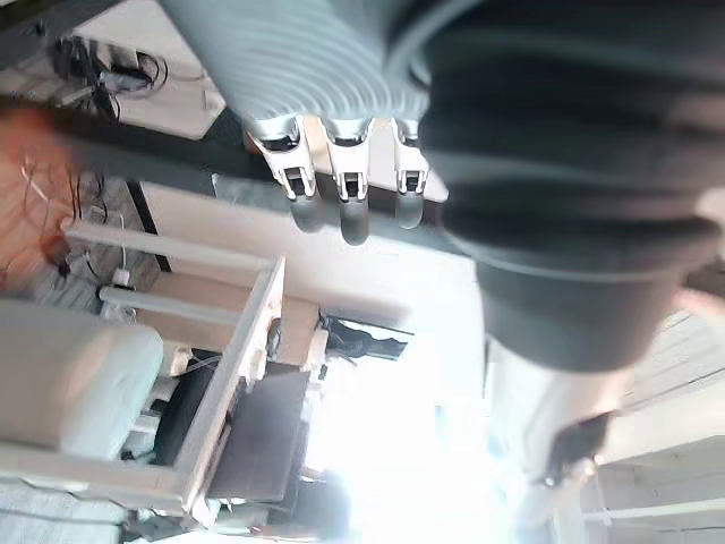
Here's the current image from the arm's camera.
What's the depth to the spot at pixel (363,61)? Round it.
roughly 0.07 metres
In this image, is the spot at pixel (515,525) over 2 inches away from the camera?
yes
